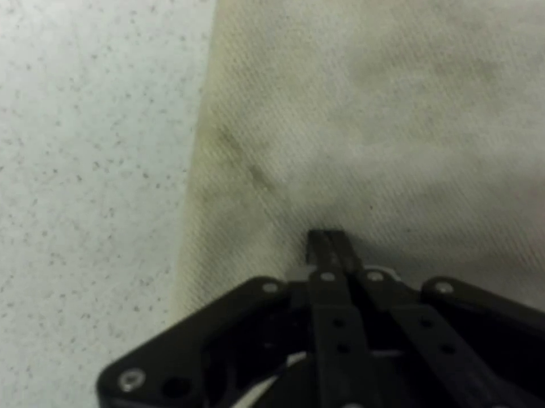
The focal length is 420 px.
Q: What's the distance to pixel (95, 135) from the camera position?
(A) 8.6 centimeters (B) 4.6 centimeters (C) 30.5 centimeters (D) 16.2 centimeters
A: (D) 16.2 centimeters
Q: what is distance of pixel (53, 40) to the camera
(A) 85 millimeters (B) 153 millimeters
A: (B) 153 millimeters
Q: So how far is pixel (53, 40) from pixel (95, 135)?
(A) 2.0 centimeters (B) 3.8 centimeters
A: (B) 3.8 centimeters
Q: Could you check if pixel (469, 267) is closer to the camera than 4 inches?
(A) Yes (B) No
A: (B) No
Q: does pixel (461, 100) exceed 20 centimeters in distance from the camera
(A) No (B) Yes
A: (A) No
